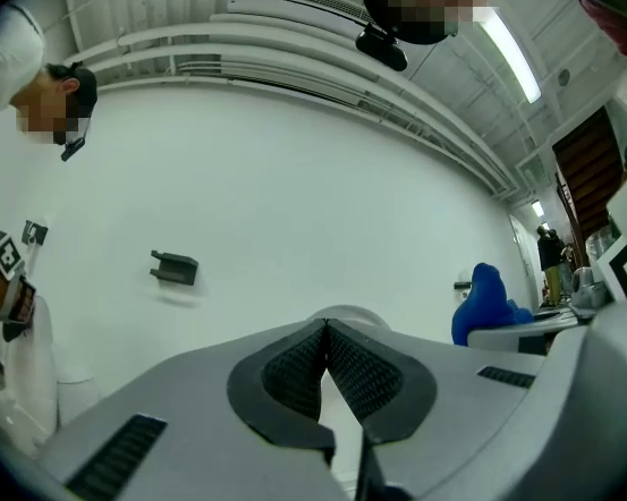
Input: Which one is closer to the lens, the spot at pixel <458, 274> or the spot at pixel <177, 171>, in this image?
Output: the spot at pixel <177, 171>
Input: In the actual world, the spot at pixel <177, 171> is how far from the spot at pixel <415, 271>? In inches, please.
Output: around 61.9 inches
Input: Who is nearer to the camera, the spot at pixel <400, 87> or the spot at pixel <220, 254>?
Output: the spot at pixel <220, 254>
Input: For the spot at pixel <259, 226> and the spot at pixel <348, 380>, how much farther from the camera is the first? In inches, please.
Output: around 28.9 inches
